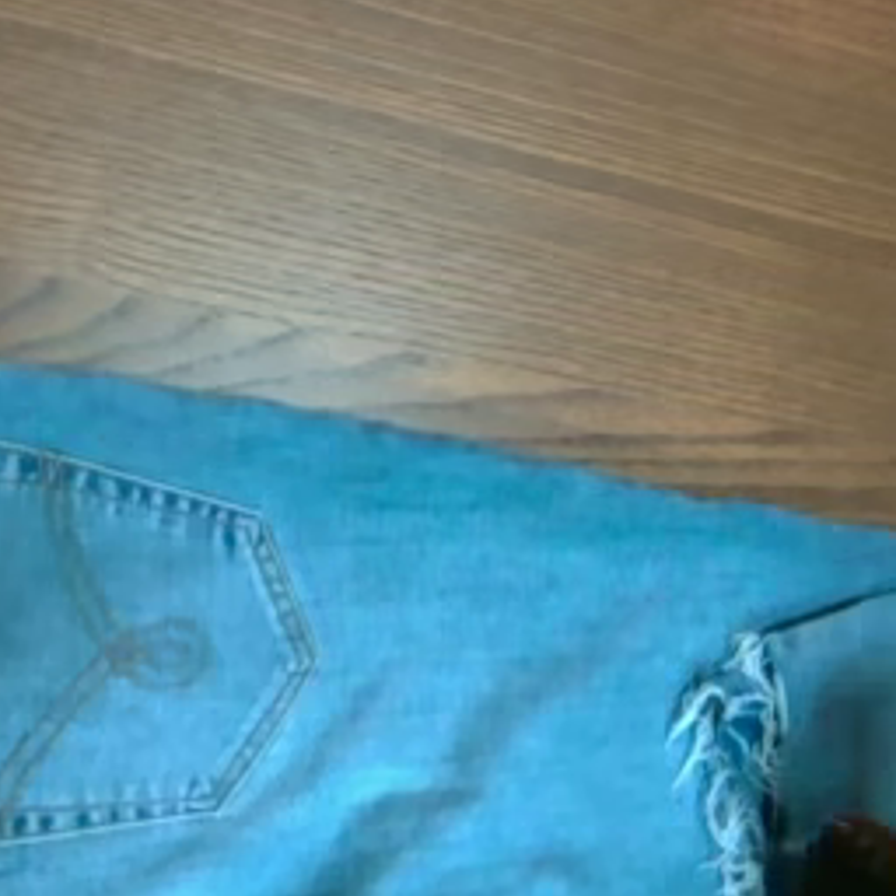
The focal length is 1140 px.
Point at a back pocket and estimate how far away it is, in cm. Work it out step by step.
Pixel: (106, 652)
Opposite edges: (68, 835), (147, 479)
Size in pixels = sqrt((147 - 68)**2 + (835 - 479)**2) = 365 px
True size ~ 13.2 cm
Distance = focal length * true size / size in pixels = 1140 * 13.2 / 365 = 41.2 cm
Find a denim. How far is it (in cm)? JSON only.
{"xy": [264, 687], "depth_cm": 43.7}
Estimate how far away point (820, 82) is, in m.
0.52
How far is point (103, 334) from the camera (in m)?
0.42
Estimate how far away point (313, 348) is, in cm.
44.7
